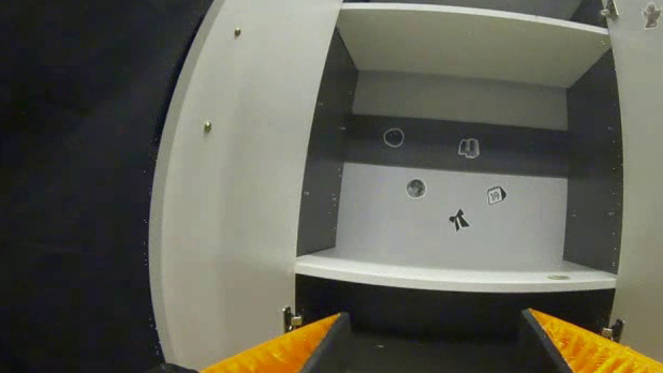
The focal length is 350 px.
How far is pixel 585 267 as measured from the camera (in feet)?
1.484

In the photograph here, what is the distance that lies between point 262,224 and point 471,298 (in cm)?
46.0

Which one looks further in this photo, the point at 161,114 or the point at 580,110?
the point at 161,114

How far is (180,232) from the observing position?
22.6cm

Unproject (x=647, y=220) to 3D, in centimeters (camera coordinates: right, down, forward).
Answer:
(36.9, 5.7, 28.0)

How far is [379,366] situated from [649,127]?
1.840ft

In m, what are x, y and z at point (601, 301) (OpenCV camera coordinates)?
(0.376, 0.209, 0.363)

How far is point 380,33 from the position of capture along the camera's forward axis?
21.14 inches

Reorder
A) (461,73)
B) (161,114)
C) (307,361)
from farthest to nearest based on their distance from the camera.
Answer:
(161,114)
(461,73)
(307,361)

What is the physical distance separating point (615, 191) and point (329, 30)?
0.506m

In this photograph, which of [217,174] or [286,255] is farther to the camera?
[286,255]

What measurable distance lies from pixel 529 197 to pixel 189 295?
2.032ft

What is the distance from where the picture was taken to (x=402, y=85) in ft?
2.197

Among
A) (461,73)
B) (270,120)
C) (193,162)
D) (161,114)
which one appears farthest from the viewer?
(161,114)

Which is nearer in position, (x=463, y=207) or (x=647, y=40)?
(x=647, y=40)

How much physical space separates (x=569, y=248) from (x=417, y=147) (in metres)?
0.385

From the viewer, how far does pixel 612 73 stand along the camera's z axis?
1.231 ft

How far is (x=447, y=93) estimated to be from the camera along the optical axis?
644 millimetres

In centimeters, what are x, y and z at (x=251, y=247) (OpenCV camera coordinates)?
(-8.1, 6.6, 32.7)

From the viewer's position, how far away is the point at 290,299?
41.7 centimetres

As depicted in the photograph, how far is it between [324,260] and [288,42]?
336 mm

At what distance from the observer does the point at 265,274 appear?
13.96 inches

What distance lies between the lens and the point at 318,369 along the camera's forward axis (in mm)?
113
